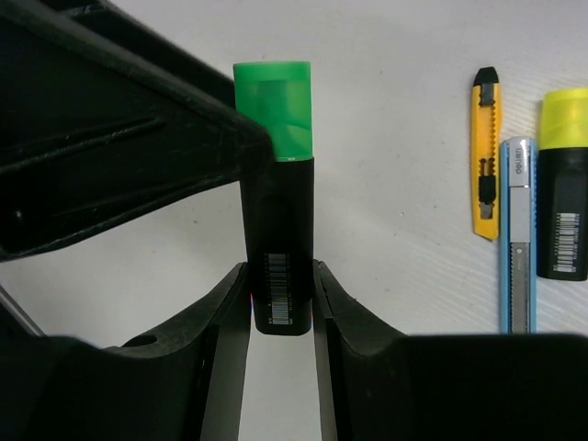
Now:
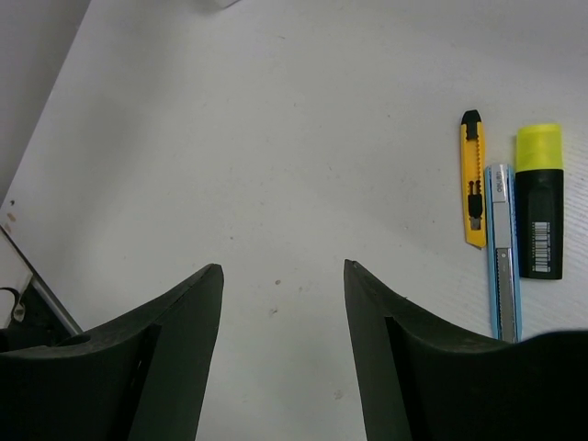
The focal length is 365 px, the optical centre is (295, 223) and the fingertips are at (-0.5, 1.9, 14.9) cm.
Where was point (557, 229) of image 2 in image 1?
[587, 222]
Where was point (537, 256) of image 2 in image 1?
[560, 254]
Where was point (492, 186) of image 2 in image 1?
[510, 166]
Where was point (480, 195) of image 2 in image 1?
[493, 176]
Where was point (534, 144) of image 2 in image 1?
[565, 115]
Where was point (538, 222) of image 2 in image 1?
[565, 213]
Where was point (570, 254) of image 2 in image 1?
out of view
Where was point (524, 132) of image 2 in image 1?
[553, 99]
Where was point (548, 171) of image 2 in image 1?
[582, 150]
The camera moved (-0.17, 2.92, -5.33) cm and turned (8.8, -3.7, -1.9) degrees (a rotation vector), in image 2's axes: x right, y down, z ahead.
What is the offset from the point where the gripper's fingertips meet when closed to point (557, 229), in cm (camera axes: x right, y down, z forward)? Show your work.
Match in image 1: (587, 222)
Lens distortion: small
Corrected for the turn = (587, 222) rotated by (-8.8, 3.7, 1.9) degrees = (631, 291)
Shift in x = 631 - 557 = 74 px
Pixels from centre = 631 - 295 = 336 px
Depth = (focal length * move right - pixels from centre * move ahead) / shift = (365 * (-0.17) - 336 * (-5.33)) / 74 = (-62.05 - (-1790.88)) / 74 = 1728.83 / 74 = 23.4 cm
Right of the camera: about 17.1 cm
Down from the camera: about 0.4 cm
Offset = (right, down, depth) - fingertips = (17.1, 0.4, 23.4) - (-0.5, 1.9, 14.9) = (17.6, -1.5, 8.5) cm
Is that point where the fingertips would close? no
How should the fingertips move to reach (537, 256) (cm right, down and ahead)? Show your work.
Match in image 1: (560, 254)
Lens distortion: small
Corrected for the turn = (560, 254) rotated by (-8.8, 3.7, 1.9) degrees = (604, 325)
Shift in y = 325 - 256 = 69 px
Pixels from centre = 325 - 223 = 102 px
Depth = (focal length * move down - pixels from centre * move ahead) / shift = (365 * 2.92 - 102 * (-5.33)) / 69 = (1065.8 - (-543.66)) / 69 = 1609.46 / 69 = 23.3 cm
Right of the camera: about 15.6 cm
Down from the camera: about 2.2 cm
Offset = (right, down, depth) - fingertips = (15.6, 2.2, 23.3) - (-0.5, 1.9, 14.9) = (16.1, 0.3, 8.4) cm
Is that point where the fingertips would close? no
